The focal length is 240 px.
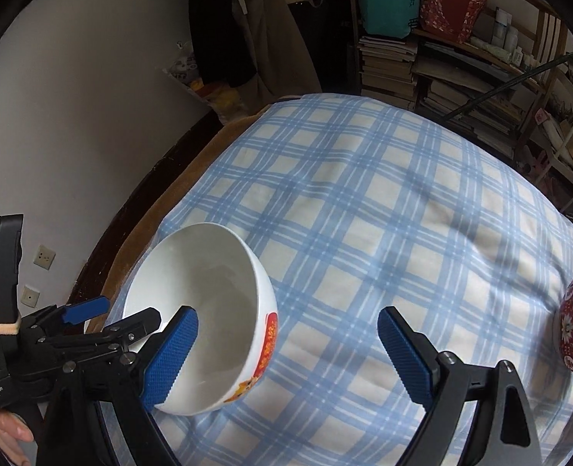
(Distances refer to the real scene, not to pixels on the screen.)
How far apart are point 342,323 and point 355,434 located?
8.5 centimetres

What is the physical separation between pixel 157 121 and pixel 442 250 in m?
1.007

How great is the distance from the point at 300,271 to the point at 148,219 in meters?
0.303

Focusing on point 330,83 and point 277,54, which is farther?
point 330,83

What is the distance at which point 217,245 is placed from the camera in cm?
16.4

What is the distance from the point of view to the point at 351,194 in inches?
8.12

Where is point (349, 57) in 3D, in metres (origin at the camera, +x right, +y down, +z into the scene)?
(0.216, -0.617, 0.640)

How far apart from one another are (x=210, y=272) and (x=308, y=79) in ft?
2.581

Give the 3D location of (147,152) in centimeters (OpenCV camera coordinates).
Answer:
(-57.4, -34.0, 81.7)

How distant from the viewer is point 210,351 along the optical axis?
0.171 m

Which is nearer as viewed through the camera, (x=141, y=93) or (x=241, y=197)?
(x=241, y=197)

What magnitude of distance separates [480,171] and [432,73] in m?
0.626

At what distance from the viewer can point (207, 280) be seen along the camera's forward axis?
182mm

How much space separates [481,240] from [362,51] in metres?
0.739

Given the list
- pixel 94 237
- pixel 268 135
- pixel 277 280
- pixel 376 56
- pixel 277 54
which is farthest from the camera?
pixel 94 237

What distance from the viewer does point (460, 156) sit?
0.675 ft

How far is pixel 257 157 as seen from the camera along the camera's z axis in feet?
0.903

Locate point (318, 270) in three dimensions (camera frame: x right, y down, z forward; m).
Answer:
(0.025, 0.029, 0.180)

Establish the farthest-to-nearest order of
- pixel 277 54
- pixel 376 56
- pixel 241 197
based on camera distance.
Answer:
1. pixel 277 54
2. pixel 376 56
3. pixel 241 197

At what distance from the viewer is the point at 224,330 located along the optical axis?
17.7 centimetres

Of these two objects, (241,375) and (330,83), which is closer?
(241,375)

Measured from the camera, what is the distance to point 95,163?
2.079 feet

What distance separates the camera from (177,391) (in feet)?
0.416
